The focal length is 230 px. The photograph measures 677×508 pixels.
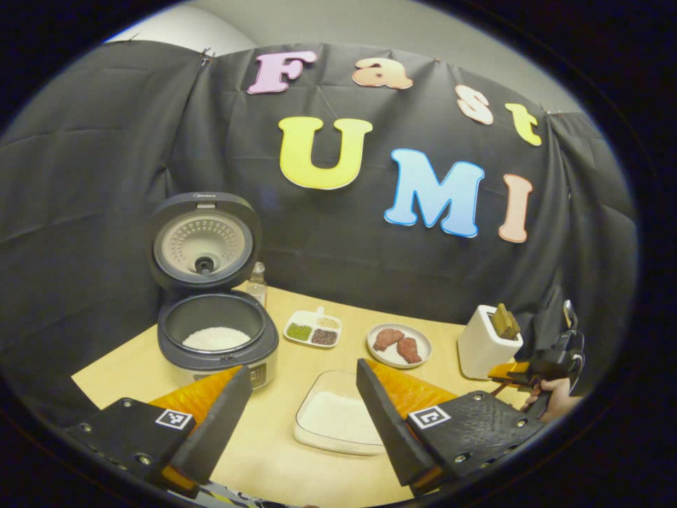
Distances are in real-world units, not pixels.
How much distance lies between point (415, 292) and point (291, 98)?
1071 millimetres

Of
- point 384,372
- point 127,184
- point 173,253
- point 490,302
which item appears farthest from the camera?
point 490,302

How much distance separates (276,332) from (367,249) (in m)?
0.557

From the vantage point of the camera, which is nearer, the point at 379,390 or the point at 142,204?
the point at 379,390

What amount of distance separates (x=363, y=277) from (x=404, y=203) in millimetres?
371

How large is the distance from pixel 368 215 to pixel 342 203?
11.4 cm

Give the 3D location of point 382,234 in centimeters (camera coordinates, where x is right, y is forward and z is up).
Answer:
(17.1, 86.3, 8.7)

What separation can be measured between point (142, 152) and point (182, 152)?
20.5 cm

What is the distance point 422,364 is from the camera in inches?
23.78

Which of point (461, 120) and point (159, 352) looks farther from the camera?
point (461, 120)

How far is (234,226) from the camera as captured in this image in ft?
1.447

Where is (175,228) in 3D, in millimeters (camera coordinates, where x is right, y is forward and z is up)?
(-316, 356, 60)

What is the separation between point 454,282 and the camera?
0.892 m

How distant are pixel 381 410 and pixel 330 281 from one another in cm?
86.4

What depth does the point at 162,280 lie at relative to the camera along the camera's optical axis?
395 mm

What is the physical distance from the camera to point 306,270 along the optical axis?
3.077 ft

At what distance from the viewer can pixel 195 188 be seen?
82.4cm

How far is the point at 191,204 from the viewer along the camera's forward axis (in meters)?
0.334

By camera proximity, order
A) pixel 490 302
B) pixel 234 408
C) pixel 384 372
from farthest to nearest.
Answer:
pixel 490 302 → pixel 384 372 → pixel 234 408

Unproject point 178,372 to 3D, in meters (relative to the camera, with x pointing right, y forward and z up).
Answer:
(-0.279, 0.279, -0.247)

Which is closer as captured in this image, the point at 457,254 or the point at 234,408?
the point at 234,408

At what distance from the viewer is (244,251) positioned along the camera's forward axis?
0.501m

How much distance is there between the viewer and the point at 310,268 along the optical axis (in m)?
0.933
